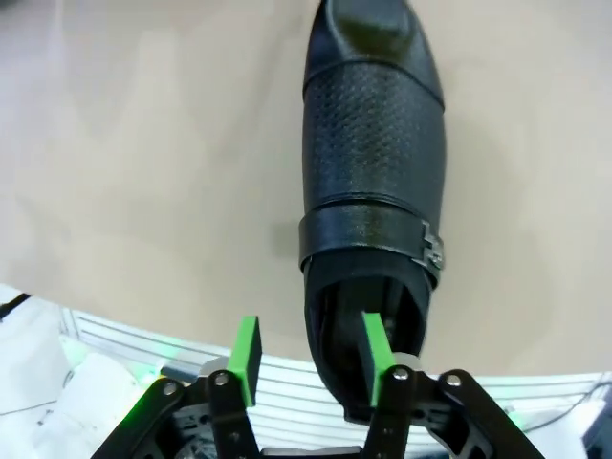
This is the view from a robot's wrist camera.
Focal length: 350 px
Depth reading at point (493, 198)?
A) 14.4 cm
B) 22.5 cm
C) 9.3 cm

B) 22.5 cm

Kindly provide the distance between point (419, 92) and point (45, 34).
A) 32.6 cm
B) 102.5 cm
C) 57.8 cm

A) 32.6 cm

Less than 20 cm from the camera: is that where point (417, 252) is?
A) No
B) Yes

B) Yes

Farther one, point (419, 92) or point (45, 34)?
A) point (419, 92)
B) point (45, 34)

B) point (45, 34)

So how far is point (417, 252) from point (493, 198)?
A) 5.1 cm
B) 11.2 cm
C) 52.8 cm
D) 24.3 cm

B) 11.2 cm

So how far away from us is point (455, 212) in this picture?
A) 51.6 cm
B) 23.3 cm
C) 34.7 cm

B) 23.3 cm

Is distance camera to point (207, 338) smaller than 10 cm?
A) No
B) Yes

A) No

